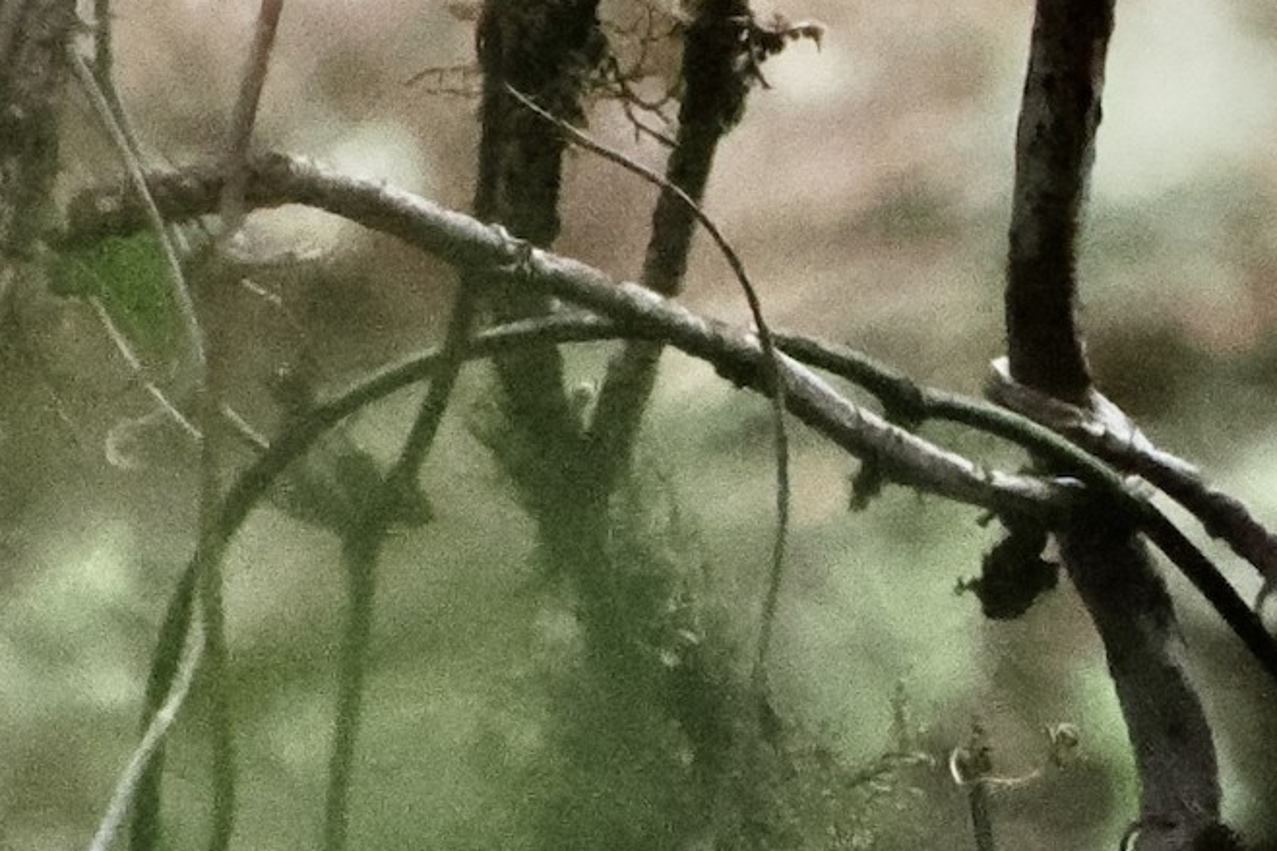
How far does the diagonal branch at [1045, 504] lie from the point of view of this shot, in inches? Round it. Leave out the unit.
25
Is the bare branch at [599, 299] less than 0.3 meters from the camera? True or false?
false
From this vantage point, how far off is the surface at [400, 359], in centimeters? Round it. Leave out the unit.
62
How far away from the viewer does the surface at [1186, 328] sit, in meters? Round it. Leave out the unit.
0.91
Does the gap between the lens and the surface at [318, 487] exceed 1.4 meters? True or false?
false
